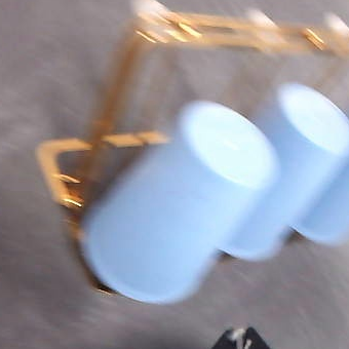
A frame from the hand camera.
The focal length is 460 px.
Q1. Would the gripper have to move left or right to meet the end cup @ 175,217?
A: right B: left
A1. B: left

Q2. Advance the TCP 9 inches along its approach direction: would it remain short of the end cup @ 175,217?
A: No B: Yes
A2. A: No

